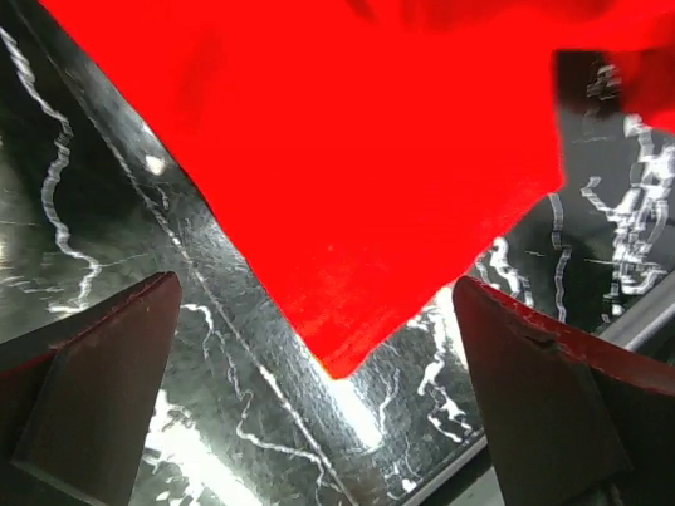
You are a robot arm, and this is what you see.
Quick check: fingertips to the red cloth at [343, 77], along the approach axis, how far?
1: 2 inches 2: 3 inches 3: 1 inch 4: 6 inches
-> 2
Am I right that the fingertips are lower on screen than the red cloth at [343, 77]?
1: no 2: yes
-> 2
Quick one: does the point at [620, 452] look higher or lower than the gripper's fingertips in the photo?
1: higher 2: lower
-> 2
